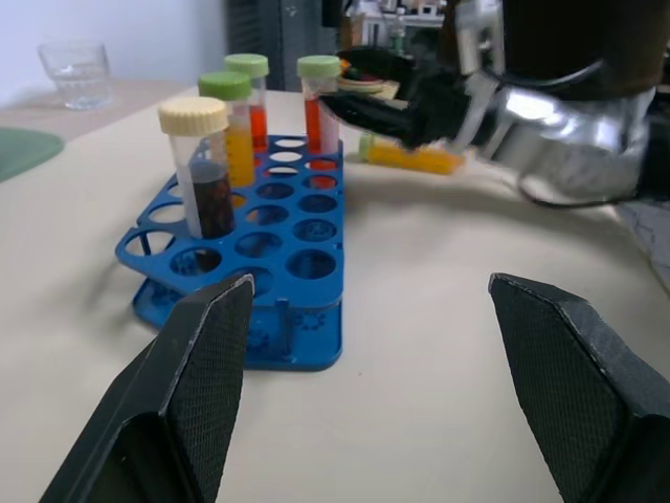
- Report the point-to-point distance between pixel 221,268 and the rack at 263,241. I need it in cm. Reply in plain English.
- About 3.9 cm, straight-line.
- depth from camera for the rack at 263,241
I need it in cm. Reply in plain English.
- Depth: 25.8 cm.
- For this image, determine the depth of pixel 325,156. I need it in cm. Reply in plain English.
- It's about 36.8 cm away.
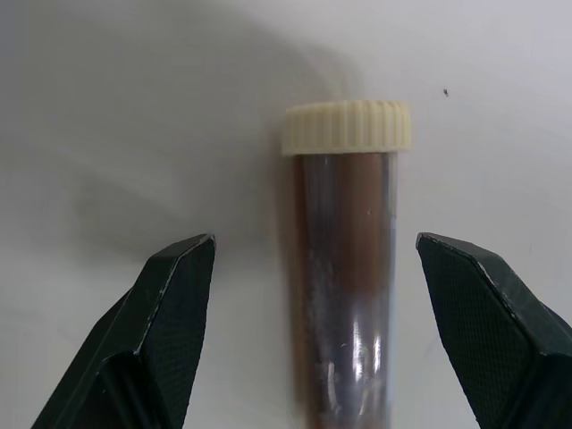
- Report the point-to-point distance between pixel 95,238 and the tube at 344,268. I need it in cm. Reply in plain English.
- About 7.0 cm, straight-line.
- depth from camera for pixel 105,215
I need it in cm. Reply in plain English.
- Depth: 9.9 cm.
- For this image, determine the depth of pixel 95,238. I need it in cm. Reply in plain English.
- It's about 9.9 cm away.
